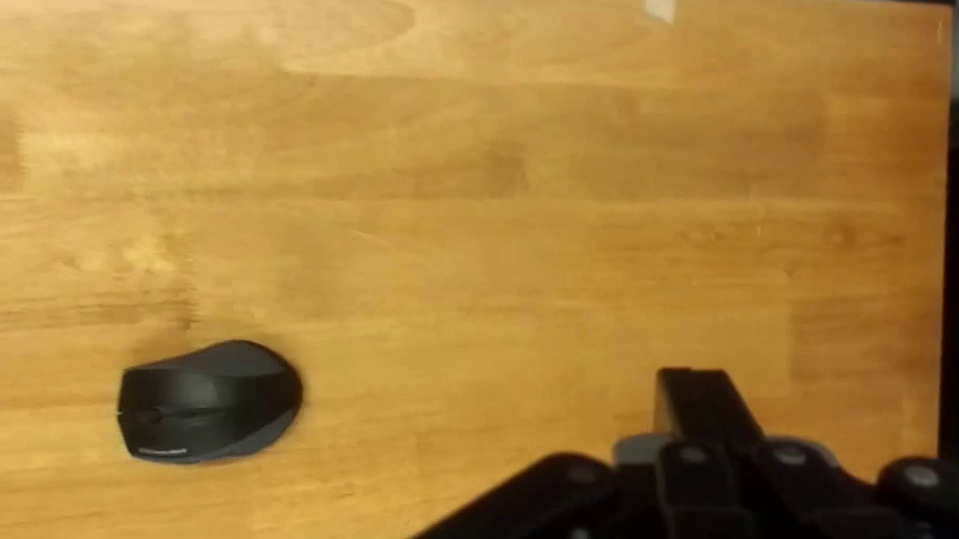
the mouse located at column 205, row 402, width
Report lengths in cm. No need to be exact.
7
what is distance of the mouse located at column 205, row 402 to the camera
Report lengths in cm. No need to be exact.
45
